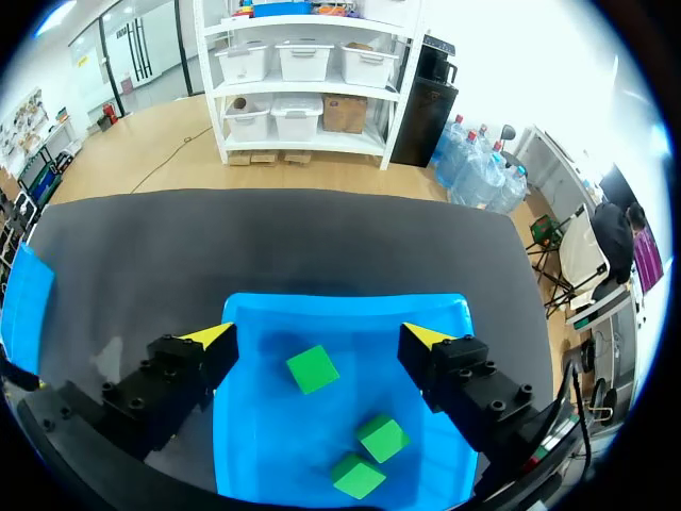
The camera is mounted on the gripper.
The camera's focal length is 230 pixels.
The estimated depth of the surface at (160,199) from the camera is 26 cm.
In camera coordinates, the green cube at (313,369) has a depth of 14 cm.
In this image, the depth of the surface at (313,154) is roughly 149 cm.
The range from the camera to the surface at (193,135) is 162 cm.
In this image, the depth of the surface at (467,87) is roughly 112 cm.
